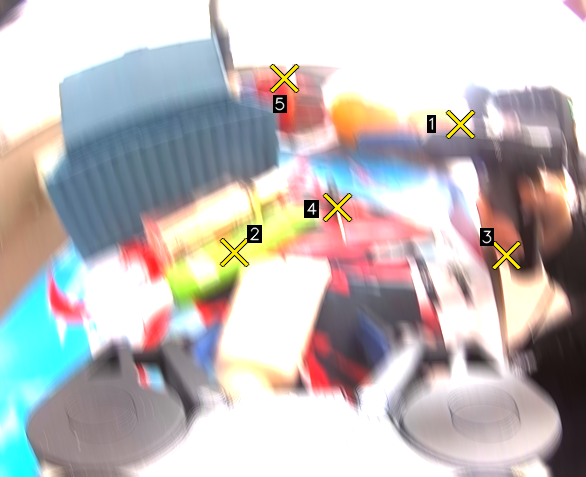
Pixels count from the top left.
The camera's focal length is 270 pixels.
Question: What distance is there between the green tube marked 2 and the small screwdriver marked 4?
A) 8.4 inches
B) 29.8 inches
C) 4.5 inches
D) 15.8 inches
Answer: C

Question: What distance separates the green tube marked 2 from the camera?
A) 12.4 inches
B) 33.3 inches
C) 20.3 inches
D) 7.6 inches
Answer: D

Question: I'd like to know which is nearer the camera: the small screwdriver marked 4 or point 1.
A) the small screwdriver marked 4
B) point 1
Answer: A

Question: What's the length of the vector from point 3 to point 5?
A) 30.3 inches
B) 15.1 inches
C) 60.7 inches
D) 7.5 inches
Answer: B

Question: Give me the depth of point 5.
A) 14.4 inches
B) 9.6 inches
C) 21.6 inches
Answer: A

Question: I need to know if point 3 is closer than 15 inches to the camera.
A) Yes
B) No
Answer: A

